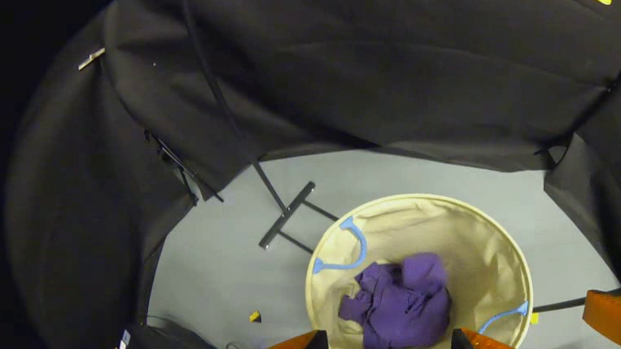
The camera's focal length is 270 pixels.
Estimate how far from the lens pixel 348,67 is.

Roughly 0.635 metres

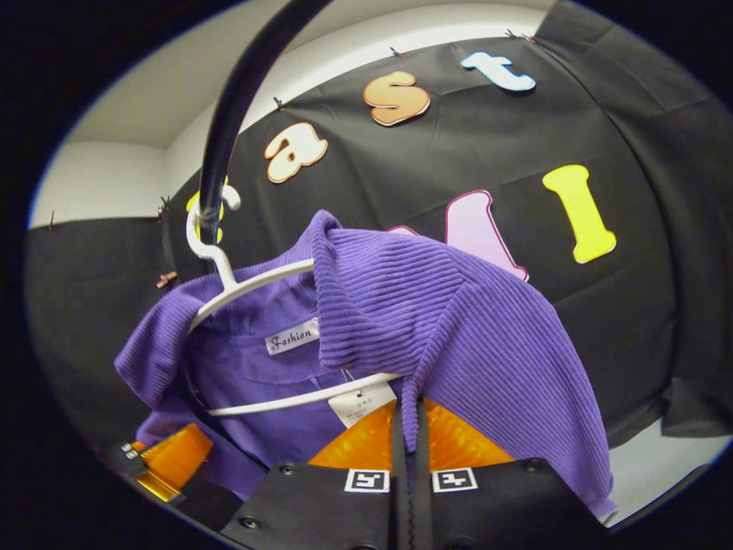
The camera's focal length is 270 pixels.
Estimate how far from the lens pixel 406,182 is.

Roughly 0.637 metres

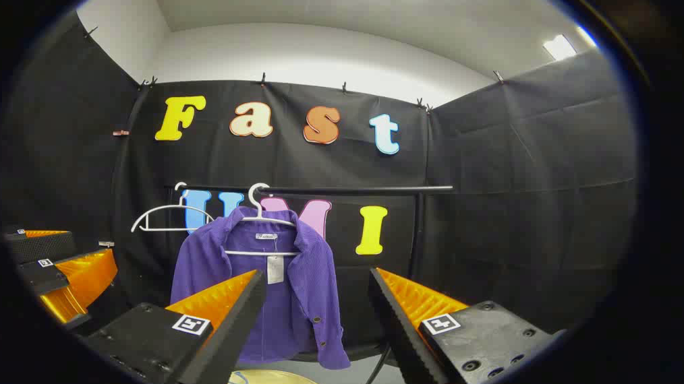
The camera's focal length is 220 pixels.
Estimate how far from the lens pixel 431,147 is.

Roughly 1.422 metres

